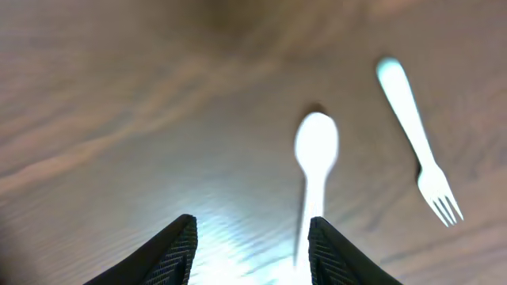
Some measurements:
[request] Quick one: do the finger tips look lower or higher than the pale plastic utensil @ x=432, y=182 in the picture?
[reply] Lower.
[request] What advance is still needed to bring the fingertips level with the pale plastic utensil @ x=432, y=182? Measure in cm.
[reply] Approximately 13 centimetres.
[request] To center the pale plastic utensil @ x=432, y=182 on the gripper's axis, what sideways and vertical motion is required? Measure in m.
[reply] Right: 0.17 metres, then down: 0.06 metres.
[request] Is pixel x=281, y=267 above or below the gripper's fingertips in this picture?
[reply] Below.
